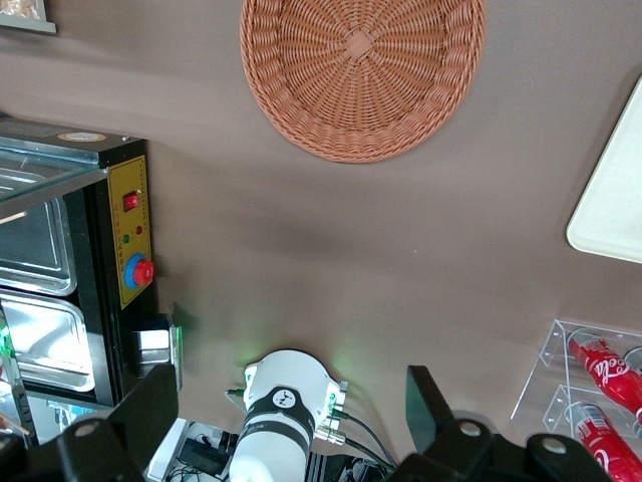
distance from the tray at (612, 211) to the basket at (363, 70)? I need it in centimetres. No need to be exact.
41
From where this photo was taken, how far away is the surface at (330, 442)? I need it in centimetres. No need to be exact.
83
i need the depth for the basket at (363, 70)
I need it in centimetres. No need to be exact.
52
